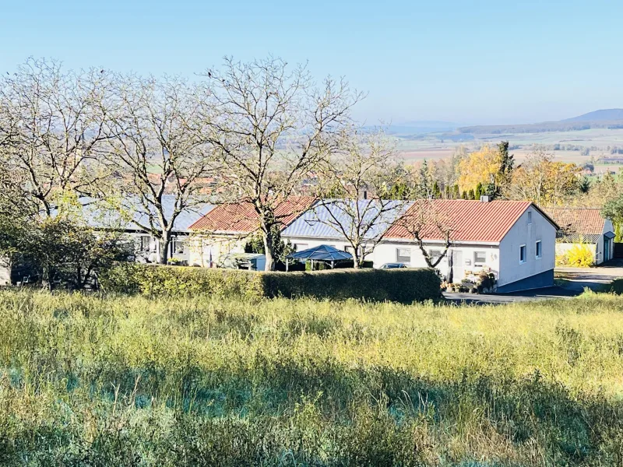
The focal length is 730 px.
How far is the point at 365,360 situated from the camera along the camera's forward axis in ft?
25.4

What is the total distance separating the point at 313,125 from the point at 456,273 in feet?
61.8

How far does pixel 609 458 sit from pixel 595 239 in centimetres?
6301

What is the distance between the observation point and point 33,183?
2661cm

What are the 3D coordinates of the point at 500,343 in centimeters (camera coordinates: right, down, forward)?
(246, 144, 956)

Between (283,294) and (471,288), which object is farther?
(471,288)

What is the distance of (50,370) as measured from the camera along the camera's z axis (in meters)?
6.25

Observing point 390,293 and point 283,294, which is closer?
point 283,294

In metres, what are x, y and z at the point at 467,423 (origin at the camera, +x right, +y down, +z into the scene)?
(1.12, 1.37, 5.28)

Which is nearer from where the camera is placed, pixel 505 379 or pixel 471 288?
pixel 505 379

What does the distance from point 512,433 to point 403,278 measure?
2348 cm

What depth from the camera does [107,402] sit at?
16.8ft

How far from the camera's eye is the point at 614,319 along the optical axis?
16.1 meters

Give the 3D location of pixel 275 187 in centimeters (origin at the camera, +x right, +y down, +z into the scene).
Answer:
(-138, -176, 2784)

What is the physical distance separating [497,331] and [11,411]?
8.53 m

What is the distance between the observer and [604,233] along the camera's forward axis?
6531 cm

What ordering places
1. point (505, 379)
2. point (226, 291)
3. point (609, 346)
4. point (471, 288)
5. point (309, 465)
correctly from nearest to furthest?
point (309, 465), point (505, 379), point (609, 346), point (226, 291), point (471, 288)

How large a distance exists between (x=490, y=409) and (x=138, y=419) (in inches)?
108

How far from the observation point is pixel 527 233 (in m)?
46.5

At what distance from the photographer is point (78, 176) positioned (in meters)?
28.6

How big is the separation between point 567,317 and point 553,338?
5.72m

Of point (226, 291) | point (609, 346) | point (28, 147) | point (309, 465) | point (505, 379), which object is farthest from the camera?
point (28, 147)

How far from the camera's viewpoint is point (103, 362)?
665 centimetres
